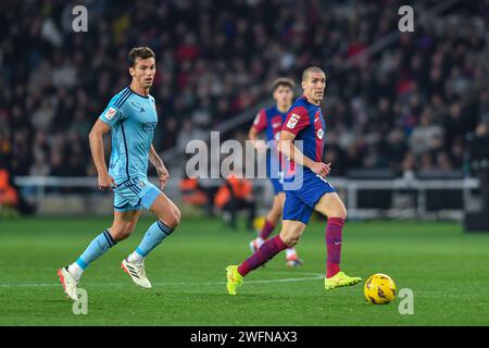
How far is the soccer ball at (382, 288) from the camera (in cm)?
1033.6
